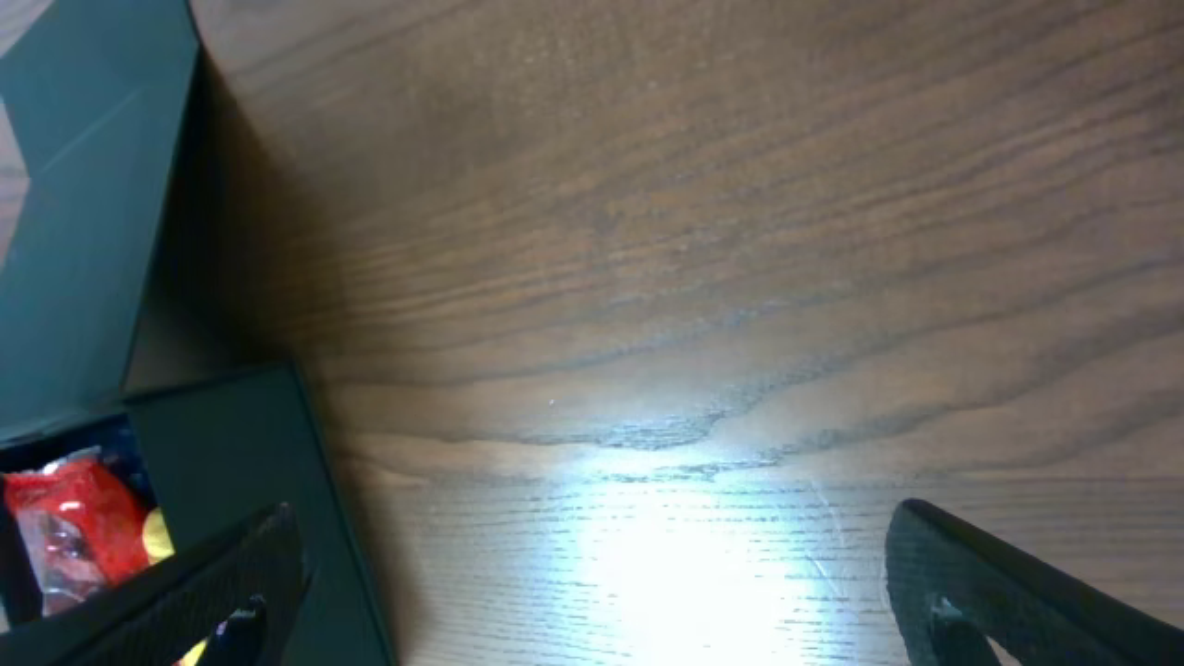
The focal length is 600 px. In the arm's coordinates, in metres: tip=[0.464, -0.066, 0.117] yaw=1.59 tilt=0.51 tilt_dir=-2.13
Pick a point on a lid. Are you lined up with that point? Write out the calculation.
Lid: at (97, 54)
Going straight down, the gripper lands at: (742, 377)
Gap right in the picture: about -0.369 m
Gap up in the picture: about 0.149 m
Picture right, in the arm's axes = (cos(yaw), sin(yaw)) = (cos(1.59), sin(1.59)) = (-0.019, 1.000)
Picture up, in the arm's axes = (-sin(yaw), cos(yaw)) = (-1.000, -0.019)
Move = gap right * picture right + gap up * picture up = -0.369 * (-0.019, 1.000) + 0.149 * (-1.000, -0.019) = (-0.142, -0.372) m
Goal = tip + move = (0.464, -0.066) + (-0.142, -0.372) = (0.322, -0.438) m
Distance to move = sqrt((-0.142)^2 + (-0.372)^2) = 0.398 m
Lined up (within 0.02 m)? 0.398 >= 0.02, so no
